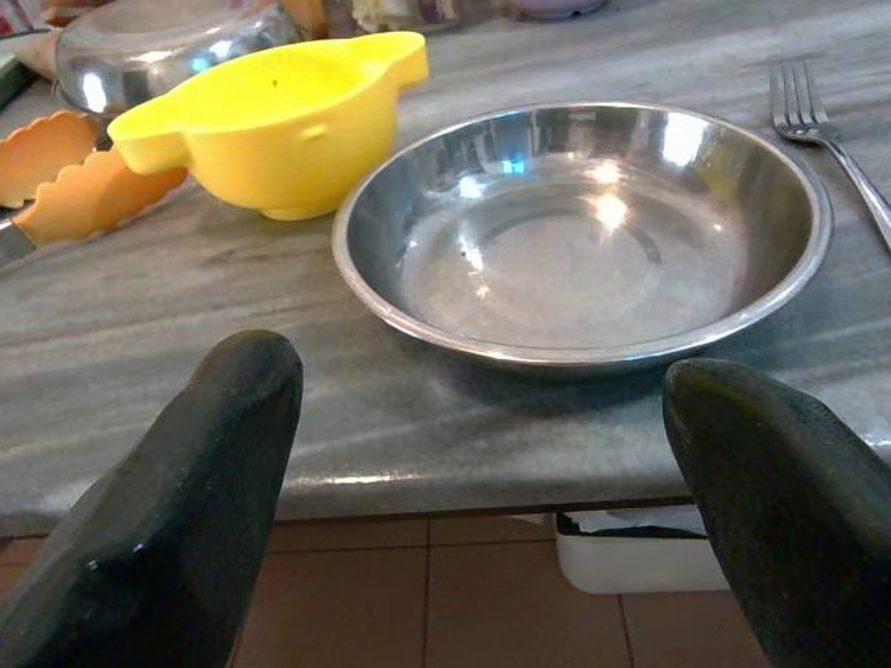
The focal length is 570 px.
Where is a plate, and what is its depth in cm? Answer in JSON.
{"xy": [585, 230], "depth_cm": 23.1}
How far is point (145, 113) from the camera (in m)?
0.246
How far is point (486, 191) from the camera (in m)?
0.243
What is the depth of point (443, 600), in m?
0.821
